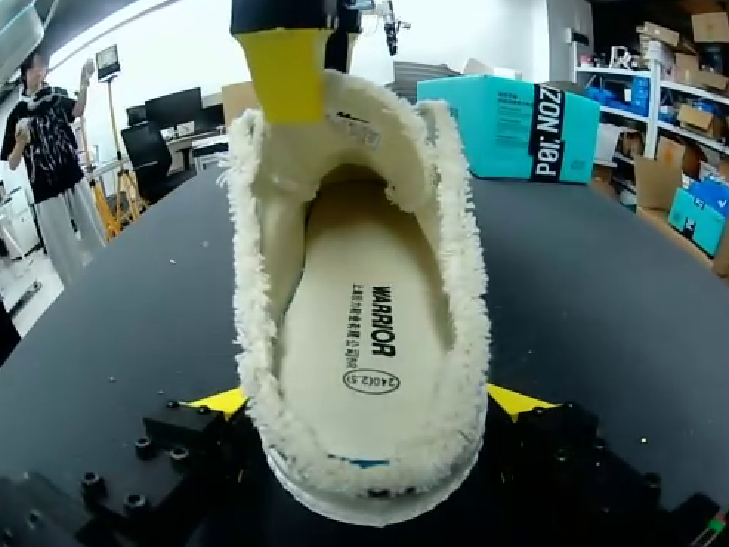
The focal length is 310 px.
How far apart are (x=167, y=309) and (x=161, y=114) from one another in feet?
10.619

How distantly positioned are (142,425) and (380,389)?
11.0 cm

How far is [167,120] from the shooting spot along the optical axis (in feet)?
7.780

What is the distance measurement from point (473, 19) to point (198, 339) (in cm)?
375.6

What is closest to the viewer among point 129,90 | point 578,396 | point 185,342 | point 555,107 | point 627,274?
point 578,396

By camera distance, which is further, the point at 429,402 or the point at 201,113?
the point at 201,113

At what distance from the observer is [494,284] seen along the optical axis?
184 mm

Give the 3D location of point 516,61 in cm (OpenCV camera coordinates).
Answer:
(172.2, -239.7, 260.0)

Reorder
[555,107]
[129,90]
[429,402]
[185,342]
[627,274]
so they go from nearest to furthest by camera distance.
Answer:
1. [429,402]
2. [185,342]
3. [627,274]
4. [555,107]
5. [129,90]

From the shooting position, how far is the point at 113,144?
220.6 cm

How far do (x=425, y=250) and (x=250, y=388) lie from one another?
101mm

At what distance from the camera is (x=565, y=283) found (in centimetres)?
18.1

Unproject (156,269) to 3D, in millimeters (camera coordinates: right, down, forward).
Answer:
(-172, -2, 216)

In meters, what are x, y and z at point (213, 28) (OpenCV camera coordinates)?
(-1.659, -2.660, 2.299)

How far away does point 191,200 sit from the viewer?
37.2 cm

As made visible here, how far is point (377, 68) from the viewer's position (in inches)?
100.28

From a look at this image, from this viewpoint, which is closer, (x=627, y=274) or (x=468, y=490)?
(x=468, y=490)

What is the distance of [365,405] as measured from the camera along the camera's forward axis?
3.06 inches

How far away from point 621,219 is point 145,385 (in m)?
0.481

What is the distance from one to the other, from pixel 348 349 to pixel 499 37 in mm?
3833

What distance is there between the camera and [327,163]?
0.445 feet

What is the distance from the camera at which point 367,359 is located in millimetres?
96

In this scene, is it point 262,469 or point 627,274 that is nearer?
point 262,469
